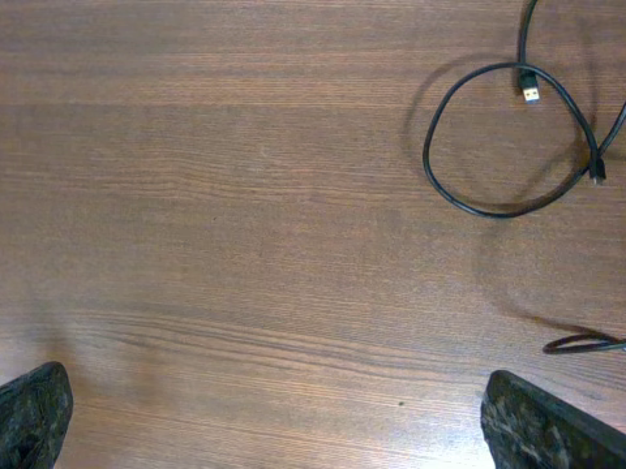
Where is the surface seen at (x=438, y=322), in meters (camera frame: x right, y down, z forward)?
(0.122, 0.086, 0.424)

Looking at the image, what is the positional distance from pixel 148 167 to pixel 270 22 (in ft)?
0.690

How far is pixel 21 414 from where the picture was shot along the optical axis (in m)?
0.073

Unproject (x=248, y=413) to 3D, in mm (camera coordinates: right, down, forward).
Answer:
(-66, 182, 426)

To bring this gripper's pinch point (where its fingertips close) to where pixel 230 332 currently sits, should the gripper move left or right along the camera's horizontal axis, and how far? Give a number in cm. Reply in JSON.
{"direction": "left", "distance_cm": 7.9}

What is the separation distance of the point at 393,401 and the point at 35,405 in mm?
389

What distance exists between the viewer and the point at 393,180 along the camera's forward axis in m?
0.440

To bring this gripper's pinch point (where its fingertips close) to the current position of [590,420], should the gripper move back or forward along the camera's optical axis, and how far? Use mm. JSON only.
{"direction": "back", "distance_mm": 21}

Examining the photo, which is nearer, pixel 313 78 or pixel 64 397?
pixel 64 397

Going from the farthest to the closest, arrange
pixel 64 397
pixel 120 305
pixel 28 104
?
pixel 28 104 → pixel 120 305 → pixel 64 397

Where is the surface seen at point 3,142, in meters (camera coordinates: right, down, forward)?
(-0.367, -0.109, 0.471)

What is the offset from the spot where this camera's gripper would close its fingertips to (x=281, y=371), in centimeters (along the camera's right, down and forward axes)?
(-2.5, 10.5, 33.3)

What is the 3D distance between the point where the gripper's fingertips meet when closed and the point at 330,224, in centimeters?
34.9

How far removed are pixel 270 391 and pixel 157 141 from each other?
0.969 feet

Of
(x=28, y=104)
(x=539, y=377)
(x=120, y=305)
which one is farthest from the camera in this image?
(x=28, y=104)

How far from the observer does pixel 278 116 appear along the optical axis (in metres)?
0.454

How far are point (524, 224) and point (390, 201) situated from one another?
0.131m

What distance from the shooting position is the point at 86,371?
439mm

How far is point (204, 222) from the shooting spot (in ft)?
1.468

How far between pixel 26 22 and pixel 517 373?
26.37 inches

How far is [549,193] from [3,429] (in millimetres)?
466

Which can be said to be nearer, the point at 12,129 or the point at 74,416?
the point at 74,416

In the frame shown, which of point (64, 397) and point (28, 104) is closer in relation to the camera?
point (64, 397)

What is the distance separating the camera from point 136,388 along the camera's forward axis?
0.434 meters

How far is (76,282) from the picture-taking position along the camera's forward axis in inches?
17.69

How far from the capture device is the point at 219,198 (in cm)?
44.9

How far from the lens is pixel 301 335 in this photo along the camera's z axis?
43.0 centimetres
